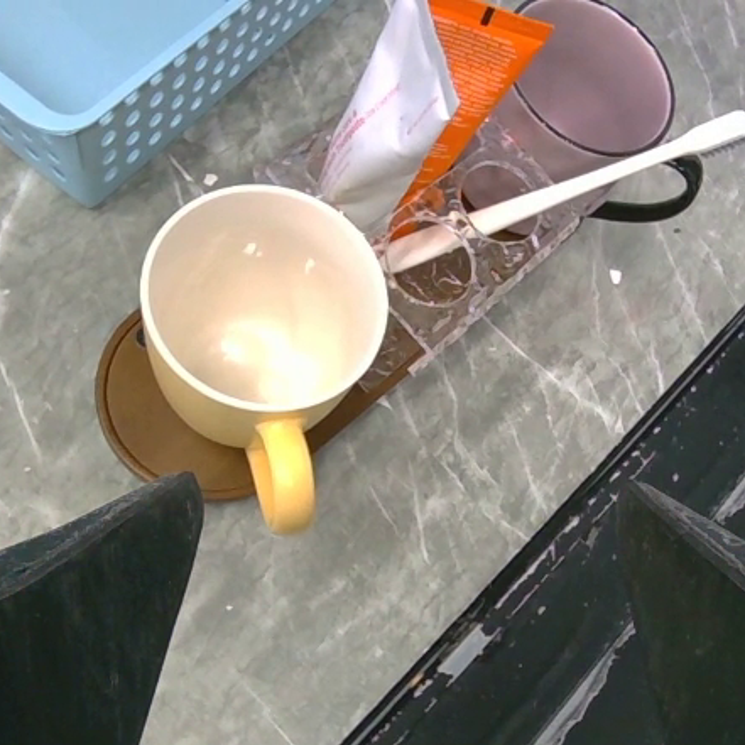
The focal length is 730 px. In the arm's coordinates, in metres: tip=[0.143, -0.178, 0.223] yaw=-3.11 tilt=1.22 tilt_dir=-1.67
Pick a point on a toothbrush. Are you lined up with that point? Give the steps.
Toothbrush: at (723, 130)
Going straight down, the gripper lands at: (267, 578)
Offset right in the picture ≈ 0.129 m
Offset up in the picture ≈ 0.151 m
Picture right, in the arm's axes = (cos(yaw), sin(yaw)) = (cos(-3.11), sin(-3.11)) = (-1.000, -0.032)
Picture up, in the arm's axes = (-sin(yaw), cos(yaw)) = (0.032, -1.000)
Move = offset right * picture right + offset up * picture up = 0.129 * (-1.000, -0.032) + 0.151 * (0.032, -1.000) = (-0.124, -0.155) m
Target = tip + move = (0.143, -0.178) + (-0.124, -0.155) = (0.019, -0.333) m
Distance to move = sqrt((-0.124)^2 + (-0.155)^2) = 0.198 m
Lined up (within 0.02 m)? 0.198 >= 0.02, so no
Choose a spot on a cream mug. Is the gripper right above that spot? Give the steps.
Cream mug: at (261, 282)
Going straight down, the gripper lands at: (267, 578)
Offset right in the picture ≈ -0.021 m
Offset up in the picture ≈ 0.114 m
Picture right, in the arm's axes = (cos(yaw), sin(yaw)) = (cos(-3.11), sin(-3.11)) = (-1.000, -0.032)
Picture up, in the arm's axes = (-sin(yaw), cos(yaw)) = (0.032, -1.000)
Move = offset right * picture right + offset up * picture up = -0.021 * (-1.000, -0.032) + 0.114 * (0.032, -1.000) = (0.025, -0.113) m
Target = tip + move = (0.143, -0.178) + (0.025, -0.113) = (0.168, -0.291) m
Distance to move = sqrt(0.025^2 + (-0.113)^2) = 0.116 m
Lined up (within 0.02 m)? 0.116 >= 0.02, so no
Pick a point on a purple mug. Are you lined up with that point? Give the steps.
Purple mug: at (583, 114)
Going straight down, the gripper lands at: (267, 578)
Offset right in the picture ≈ 0.138 m
Offset up in the picture ≈ 0.244 m
Picture right, in the arm's axes = (cos(yaw), sin(yaw)) = (cos(-3.11), sin(-3.11)) = (-1.000, -0.032)
Picture up, in the arm's axes = (-sin(yaw), cos(yaw)) = (0.032, -1.000)
Move = offset right * picture right + offset up * picture up = 0.138 * (-1.000, -0.032) + 0.244 * (0.032, -1.000) = (-0.130, -0.248) m
Target = tip + move = (0.143, -0.178) + (-0.130, -0.248) = (0.013, -0.426) m
Distance to move = sqrt((-0.130)^2 + (-0.248)^2) = 0.280 m
Lined up (within 0.02 m)? 0.280 >= 0.02, so no
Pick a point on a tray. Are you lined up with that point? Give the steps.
Tray: at (87, 76)
Going straight down, the gripper lands at: (267, 578)
Offset right in the picture ≈ -0.113 m
Offset up in the picture ≈ 0.247 m
Picture right, in the arm's axes = (cos(yaw), sin(yaw)) = (cos(-3.11), sin(-3.11)) = (-1.000, -0.032)
Picture up, in the arm's axes = (-sin(yaw), cos(yaw)) = (0.032, -1.000)
Move = offset right * picture right + offset up * picture up = -0.113 * (-1.000, -0.032) + 0.247 * (0.032, -1.000) = (0.121, -0.243) m
Target = tip + move = (0.143, -0.178) + (0.121, -0.243) = (0.264, -0.421) m
Distance to move = sqrt(0.121^2 + (-0.243)^2) = 0.271 m
Lined up (within 0.02 m)? 0.271 >= 0.02, so no
